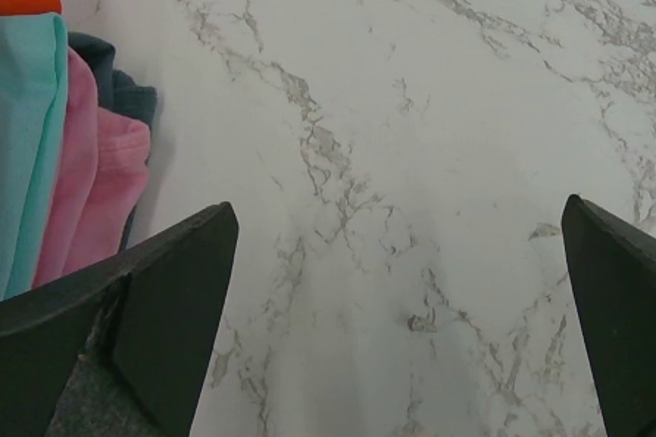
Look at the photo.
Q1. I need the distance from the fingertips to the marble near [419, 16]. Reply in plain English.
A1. Distance from the fingertips to the marble near [419, 16]: 160 mm.

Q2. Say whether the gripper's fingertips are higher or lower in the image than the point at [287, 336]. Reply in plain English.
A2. In the image, the gripper's fingertips appear higher than the point at [287, 336].

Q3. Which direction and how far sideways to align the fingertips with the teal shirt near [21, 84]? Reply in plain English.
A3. I need to move sideways to line up with the teal shirt near [21, 84], and the move is 117 mm to the left.

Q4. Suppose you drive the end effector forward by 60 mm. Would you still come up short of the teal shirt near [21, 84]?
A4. no

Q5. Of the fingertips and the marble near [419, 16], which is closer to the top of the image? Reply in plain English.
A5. The marble near [419, 16] is nearer the top of the image than the fingertips.

